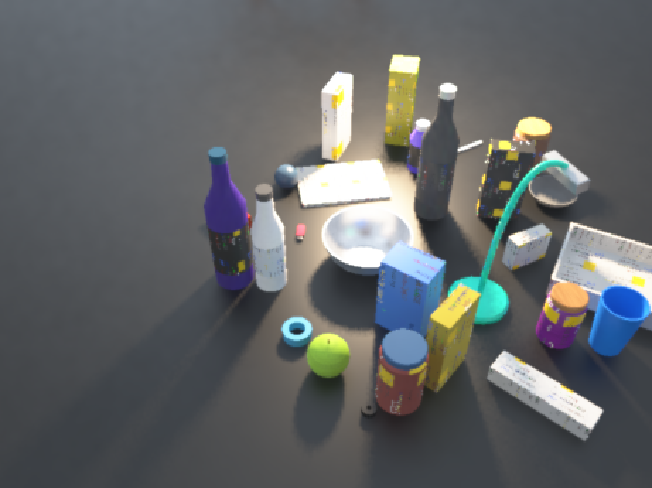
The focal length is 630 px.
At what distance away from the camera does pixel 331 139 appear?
149.8cm

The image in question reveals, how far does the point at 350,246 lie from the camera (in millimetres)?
1309

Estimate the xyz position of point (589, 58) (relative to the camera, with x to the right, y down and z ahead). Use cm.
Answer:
(79.9, -56.3, 191.8)

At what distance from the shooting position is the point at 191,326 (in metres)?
1.162

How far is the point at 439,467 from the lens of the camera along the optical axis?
0.962 m

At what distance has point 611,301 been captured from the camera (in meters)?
1.104

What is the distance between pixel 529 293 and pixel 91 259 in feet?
2.908

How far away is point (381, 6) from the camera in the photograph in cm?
220.8

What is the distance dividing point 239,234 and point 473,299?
0.430 metres

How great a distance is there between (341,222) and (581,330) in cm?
50.4

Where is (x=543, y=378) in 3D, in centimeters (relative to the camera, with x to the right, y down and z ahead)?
(35.8, 22.1, 103.8)

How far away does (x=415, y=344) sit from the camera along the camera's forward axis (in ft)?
3.147

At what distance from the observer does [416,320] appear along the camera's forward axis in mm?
1090

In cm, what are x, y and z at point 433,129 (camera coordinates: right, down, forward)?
(21.3, -22.7, 124.7)

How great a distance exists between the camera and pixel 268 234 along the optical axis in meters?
1.125

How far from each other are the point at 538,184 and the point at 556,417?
2.013ft

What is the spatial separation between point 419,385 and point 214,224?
0.451 m
